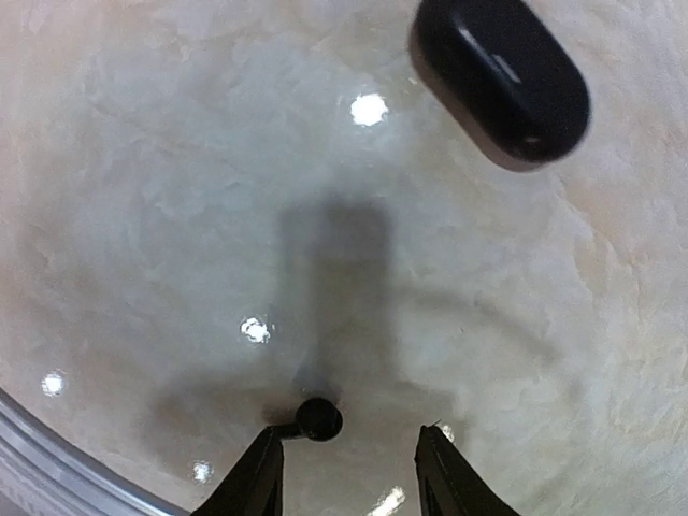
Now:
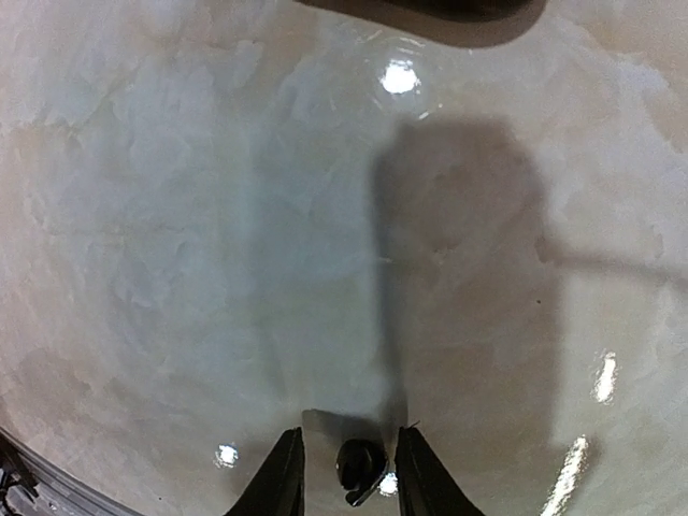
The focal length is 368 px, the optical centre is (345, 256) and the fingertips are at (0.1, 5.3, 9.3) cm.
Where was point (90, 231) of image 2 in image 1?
[147, 128]
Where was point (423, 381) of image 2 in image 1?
[367, 354]
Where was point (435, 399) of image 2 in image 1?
[368, 371]
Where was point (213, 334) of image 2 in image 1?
[220, 262]
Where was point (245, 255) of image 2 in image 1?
[287, 215]
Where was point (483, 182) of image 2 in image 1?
[463, 243]
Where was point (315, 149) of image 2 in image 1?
[377, 173]
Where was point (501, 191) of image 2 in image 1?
[471, 254]
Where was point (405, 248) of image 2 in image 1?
[400, 262]
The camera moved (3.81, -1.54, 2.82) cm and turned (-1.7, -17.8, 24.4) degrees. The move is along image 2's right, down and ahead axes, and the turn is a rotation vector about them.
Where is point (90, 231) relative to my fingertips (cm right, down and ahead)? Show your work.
In image 1: (147, 128)
Lens distortion: too large to triangulate
Depth by eye ≈ 10.2 cm
Right of the camera ≈ -8.5 cm
Down from the camera ≈ -0.8 cm
Offset = (right, down, depth) − fingertips = (-8.5, -0.8, 10.2) − (0.1, 5.3, 9.3) = (-8.6, -6.1, 0.9) cm
Between the fingers? no
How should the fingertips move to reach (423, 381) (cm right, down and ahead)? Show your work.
In image 1: (367, 354)
Lens distortion: small
With the camera's turn undone = (367, 354) rotated by (1.7, 17.8, -24.4) degrees = (525, 306)
Disparity in x = 525 − 423 = 102 px
Pixels from centre = 525 − 345 = 180 px
Depth = (focal length × move right − pixels from centre × move ahead) ÷ disparity = (368 × 3.81 − 180 × 2.82) ÷ 102 = (1402.08 − 507.6) ÷ 102 = 894.48 ÷ 102 = 8.8 cm
Right of the camera = (x − centre x) × depth ÷ focal length = (423 − 345) × 8.8 ÷ 368 = 1.9 cm
Down from the camera = (y − centre y) × depth ÷ focal length = (381 − 256) × 8.8 ÷ 368 = 3.0 cm
Offset = (right, down, depth) − fingertips = (1.9, 3.0, 8.8) − (0.1, 5.3, 9.3) = (1.8, -2.3, -0.5) cm
Between the fingers? no
